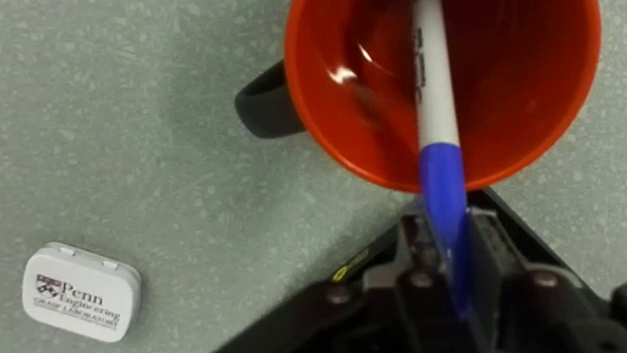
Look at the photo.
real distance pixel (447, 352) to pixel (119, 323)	269 millimetres
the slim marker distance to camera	188 millimetres
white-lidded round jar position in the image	not in the image
